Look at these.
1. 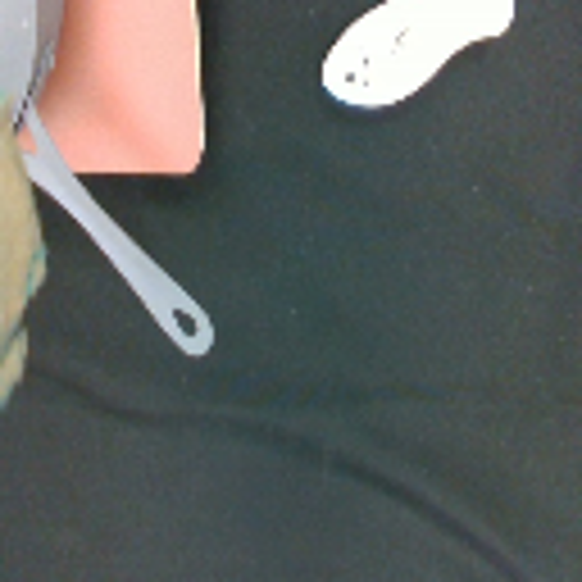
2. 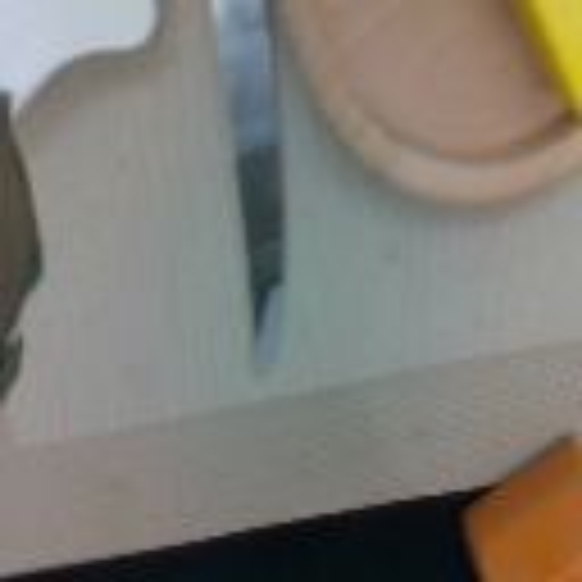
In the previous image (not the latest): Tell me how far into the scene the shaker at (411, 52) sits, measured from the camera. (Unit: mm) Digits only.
291
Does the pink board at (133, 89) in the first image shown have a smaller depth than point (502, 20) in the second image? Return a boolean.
false
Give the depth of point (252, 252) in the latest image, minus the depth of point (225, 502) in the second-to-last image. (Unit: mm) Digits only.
-177
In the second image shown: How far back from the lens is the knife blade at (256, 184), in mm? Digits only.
184
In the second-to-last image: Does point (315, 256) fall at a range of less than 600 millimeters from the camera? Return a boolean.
true
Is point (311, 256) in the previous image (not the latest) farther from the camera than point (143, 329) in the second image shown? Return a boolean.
true
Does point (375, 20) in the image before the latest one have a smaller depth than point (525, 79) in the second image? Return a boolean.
false
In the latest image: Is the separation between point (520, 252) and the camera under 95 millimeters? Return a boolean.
false
